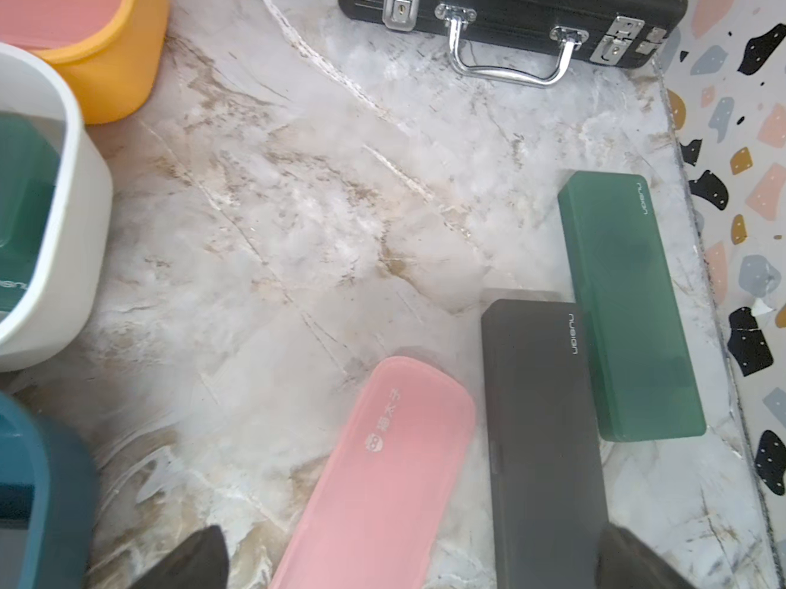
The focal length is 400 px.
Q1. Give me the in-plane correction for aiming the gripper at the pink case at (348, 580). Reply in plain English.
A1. Go 3.7 cm to the left and 13.3 cm down.

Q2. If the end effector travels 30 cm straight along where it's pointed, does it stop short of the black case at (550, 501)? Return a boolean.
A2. false

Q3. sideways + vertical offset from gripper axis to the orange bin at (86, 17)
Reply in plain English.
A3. The sideways and vertical offset from the gripper's axis to the orange bin at (86, 17) is 22.5 cm to the left and 14.0 cm up.

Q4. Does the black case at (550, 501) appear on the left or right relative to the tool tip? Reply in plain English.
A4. I'd say right.

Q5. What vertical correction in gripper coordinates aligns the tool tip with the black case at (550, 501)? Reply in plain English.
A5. The TCP, moving up or down in the gripper's frame to center on the black case at (550, 501), needs to go 11.7 cm down.

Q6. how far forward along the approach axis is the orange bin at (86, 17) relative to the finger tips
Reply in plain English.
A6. 26.5 cm in the pointing direction.

